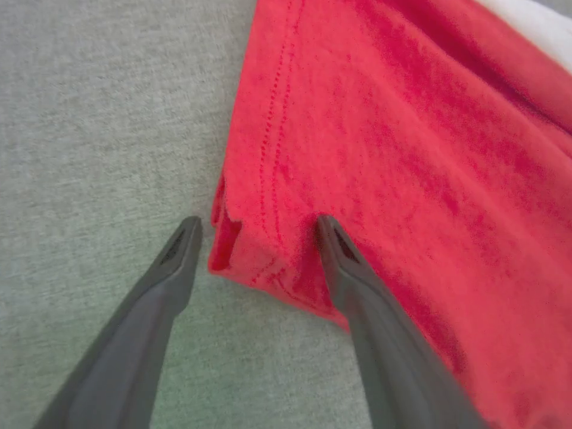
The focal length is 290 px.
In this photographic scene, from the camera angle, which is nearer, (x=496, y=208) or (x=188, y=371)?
(x=188, y=371)

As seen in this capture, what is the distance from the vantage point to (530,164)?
13.1 centimetres

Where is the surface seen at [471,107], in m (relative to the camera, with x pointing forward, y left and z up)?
(0.128, -0.075, 0.044)

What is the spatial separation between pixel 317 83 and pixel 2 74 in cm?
11.5

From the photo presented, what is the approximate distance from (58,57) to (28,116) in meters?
0.02

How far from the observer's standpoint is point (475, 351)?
12.0 centimetres

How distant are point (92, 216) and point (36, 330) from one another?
43 millimetres

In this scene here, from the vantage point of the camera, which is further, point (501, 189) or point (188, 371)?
point (501, 189)

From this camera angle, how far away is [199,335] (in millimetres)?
100

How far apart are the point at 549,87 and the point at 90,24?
0.18 metres

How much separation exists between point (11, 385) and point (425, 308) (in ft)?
0.48

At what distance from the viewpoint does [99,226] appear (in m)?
0.09

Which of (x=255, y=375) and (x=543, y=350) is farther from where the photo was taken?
(x=543, y=350)

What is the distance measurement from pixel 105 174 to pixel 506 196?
15.8cm

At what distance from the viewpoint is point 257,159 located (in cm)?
10.3

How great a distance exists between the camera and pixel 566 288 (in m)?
0.13

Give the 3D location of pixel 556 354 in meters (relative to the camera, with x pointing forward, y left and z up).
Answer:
(0.128, -0.108, -0.056)

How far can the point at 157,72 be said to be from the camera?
100 millimetres

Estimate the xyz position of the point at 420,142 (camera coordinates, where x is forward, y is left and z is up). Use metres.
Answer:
(0.121, -0.052, 0.028)

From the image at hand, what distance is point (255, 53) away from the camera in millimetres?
106

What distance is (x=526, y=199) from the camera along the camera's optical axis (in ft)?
0.43
